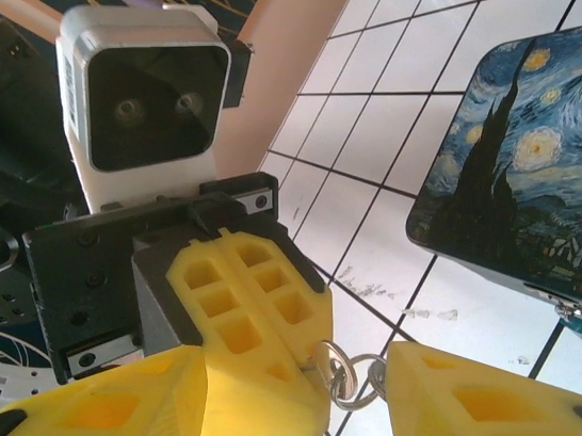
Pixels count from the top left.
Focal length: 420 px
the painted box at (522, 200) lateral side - Right
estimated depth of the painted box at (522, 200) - 19.2 cm
